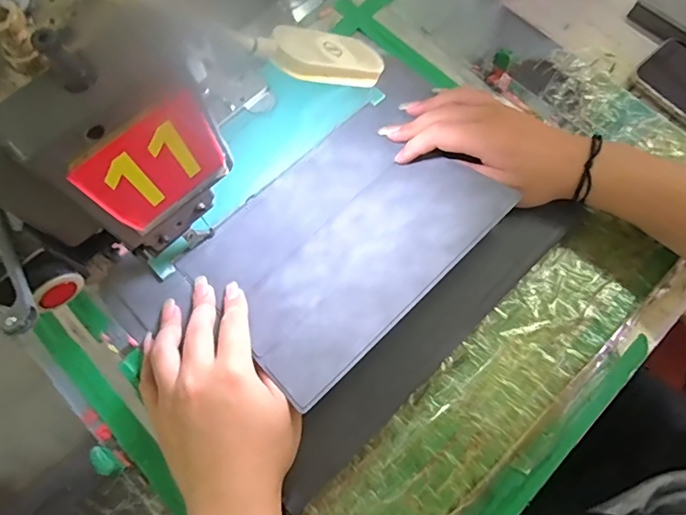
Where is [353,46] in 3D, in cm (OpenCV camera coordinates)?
(0.7, -13.2, 30.5)

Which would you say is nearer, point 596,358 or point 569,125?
point 596,358

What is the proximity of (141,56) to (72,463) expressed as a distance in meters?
0.305

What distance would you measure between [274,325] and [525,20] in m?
0.404

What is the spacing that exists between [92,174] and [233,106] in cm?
25.0

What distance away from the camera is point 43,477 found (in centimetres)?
36.8

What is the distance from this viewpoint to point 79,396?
0.391 metres

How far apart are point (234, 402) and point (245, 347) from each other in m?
0.042

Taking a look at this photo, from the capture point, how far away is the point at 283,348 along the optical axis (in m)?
0.364

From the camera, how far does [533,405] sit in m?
0.377

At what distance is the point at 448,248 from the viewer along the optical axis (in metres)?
0.371

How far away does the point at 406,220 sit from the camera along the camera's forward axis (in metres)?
0.399

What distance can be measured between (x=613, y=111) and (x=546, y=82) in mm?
68

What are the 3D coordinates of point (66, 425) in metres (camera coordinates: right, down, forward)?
(-0.211, 0.128, 0.382)

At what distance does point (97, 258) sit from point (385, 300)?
19.2cm

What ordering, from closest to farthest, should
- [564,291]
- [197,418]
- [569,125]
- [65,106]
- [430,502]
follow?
[65,106] → [197,418] → [430,502] → [564,291] → [569,125]

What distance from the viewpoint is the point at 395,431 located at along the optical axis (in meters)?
0.372

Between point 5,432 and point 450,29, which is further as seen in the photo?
point 450,29

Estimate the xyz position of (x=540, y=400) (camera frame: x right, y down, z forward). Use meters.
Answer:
(0.152, 0.110, 0.378)

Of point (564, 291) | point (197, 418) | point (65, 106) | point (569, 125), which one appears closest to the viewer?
point (65, 106)

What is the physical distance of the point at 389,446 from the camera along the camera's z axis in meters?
0.368

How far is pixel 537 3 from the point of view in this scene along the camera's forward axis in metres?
0.507

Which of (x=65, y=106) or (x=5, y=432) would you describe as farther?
(x=5, y=432)
